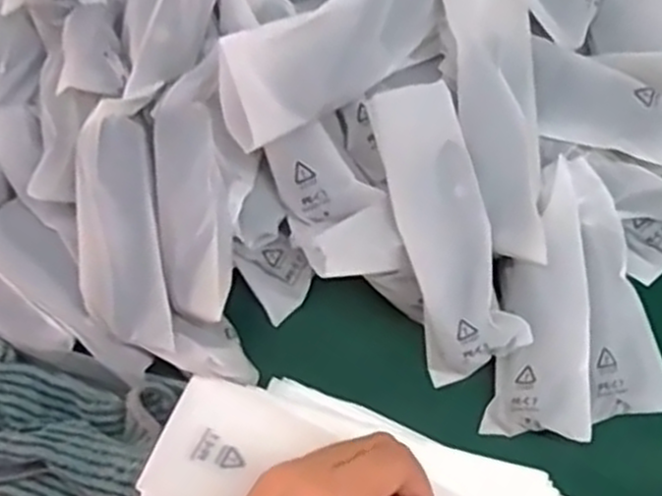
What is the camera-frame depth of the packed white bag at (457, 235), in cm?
41.3
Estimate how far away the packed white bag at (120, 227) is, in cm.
40.0
